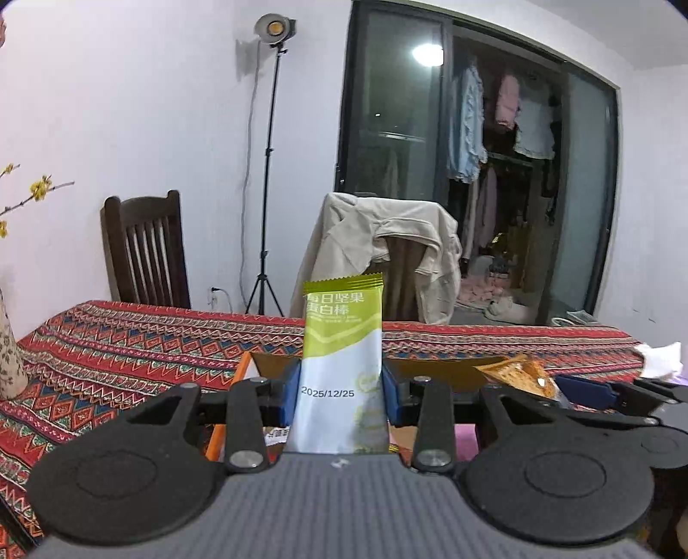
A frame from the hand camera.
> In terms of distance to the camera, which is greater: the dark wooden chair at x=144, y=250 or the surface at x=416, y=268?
The surface at x=416, y=268 is further.
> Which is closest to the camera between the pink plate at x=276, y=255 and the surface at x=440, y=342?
There isn't a pink plate in this view.
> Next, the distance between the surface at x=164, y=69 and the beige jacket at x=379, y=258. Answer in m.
That's roughly 1.01 m.
